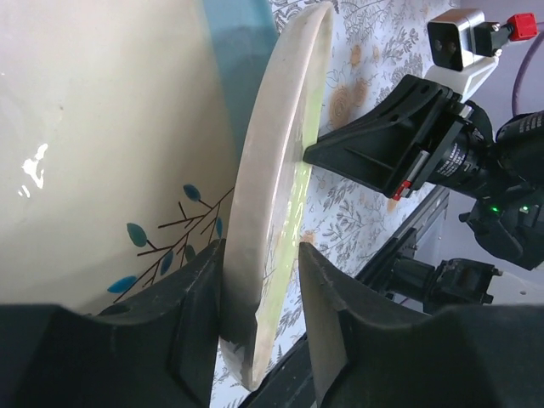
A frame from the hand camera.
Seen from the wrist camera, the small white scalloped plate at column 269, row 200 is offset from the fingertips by 0.3 cm to the right.
